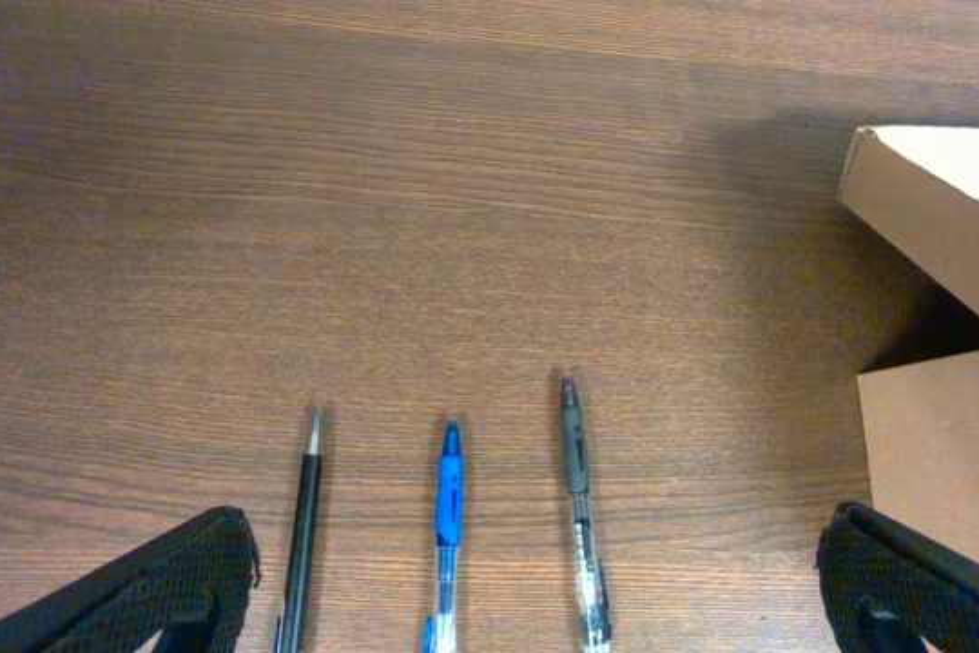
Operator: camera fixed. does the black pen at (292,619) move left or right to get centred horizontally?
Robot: right
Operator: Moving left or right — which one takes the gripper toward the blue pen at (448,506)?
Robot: left
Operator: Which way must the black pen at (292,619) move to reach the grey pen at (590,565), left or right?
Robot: right
